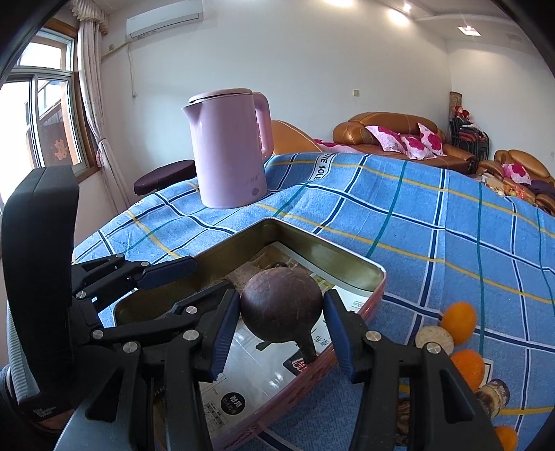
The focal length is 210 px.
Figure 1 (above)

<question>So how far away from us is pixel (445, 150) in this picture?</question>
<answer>Pixel (445, 150) has a depth from the camera of 2.179 m.</answer>
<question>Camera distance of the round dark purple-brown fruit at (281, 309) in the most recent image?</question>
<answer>The distance between the lens and the round dark purple-brown fruit at (281, 309) in the most recent image is 0.104 m.</answer>
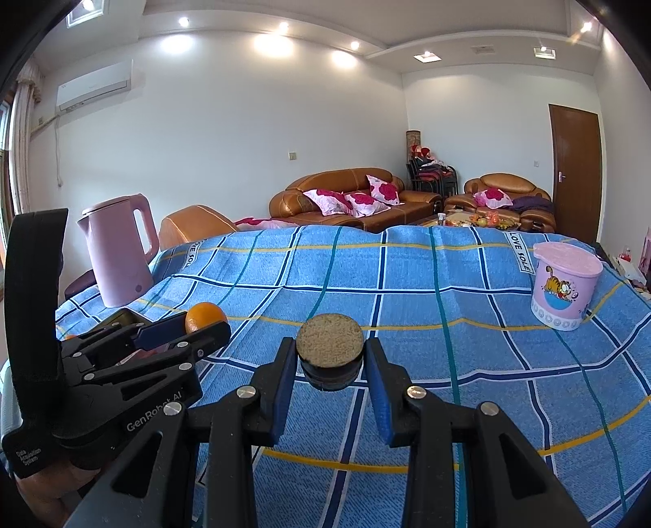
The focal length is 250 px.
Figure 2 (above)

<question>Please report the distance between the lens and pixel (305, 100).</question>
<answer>From the lens, pixel (305, 100) is about 2.458 m away.</answer>
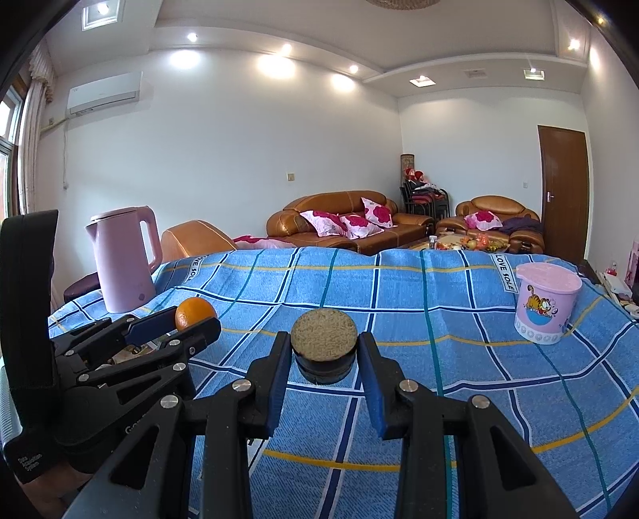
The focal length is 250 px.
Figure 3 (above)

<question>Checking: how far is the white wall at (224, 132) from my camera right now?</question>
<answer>The depth at the white wall at (224, 132) is 2.103 m.</answer>
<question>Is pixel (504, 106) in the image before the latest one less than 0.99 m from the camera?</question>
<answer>No</answer>
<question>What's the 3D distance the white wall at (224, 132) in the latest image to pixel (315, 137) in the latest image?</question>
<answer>The distance separating the white wall at (224, 132) in the latest image and pixel (315, 137) in the latest image is roughly 1.216 m.</answer>
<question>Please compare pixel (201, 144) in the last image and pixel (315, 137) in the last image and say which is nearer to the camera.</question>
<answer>Depth-wise, of pixel (201, 144) in the last image and pixel (315, 137) in the last image, the nearer is pixel (201, 144) in the last image.</answer>
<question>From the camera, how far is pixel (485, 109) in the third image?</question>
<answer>Seen from the camera, pixel (485, 109) in the third image lies at a depth of 2.652 m.</answer>
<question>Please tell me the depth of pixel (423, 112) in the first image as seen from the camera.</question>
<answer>Seen from the camera, pixel (423, 112) in the first image lies at a depth of 2.395 m.</answer>
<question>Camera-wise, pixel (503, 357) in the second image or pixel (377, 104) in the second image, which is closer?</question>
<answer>In the comparison between pixel (503, 357) in the second image and pixel (377, 104) in the second image, the closer to the camera is pixel (503, 357) in the second image.</answer>
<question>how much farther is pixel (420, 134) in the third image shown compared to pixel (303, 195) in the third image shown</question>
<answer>Taking pixel (303, 195) in the third image shown as the reference, pixel (420, 134) in the third image shown is farther away by 0.765 m.</answer>
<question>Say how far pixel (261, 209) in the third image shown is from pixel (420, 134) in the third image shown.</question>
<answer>From pixel (261, 209) in the third image shown to pixel (420, 134) in the third image shown it is 3.236 m.</answer>
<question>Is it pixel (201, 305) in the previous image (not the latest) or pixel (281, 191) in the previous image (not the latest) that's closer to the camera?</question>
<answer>Measured from the camera, the closer of pixel (201, 305) in the previous image (not the latest) and pixel (281, 191) in the previous image (not the latest) is pixel (201, 305) in the previous image (not the latest).</answer>
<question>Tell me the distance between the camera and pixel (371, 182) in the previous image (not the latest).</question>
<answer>Pixel (371, 182) in the previous image (not the latest) is at a depth of 2.962 m.</answer>
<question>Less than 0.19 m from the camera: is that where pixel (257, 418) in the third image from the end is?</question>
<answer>Yes</answer>
